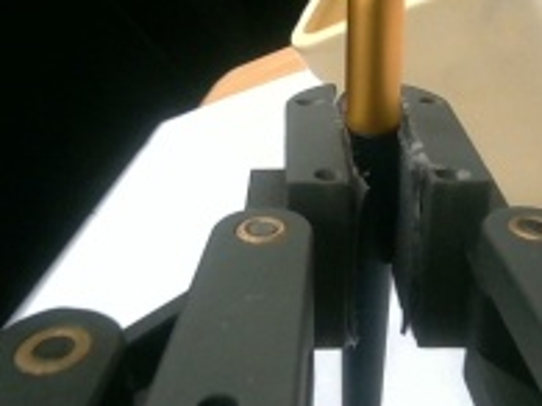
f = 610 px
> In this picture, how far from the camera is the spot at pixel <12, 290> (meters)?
~1.151 m
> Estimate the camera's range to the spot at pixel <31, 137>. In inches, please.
~47.6 in
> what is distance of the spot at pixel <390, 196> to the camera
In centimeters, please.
~10.2 cm
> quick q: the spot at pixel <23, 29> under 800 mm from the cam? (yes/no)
no
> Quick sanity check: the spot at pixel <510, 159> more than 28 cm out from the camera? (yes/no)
no
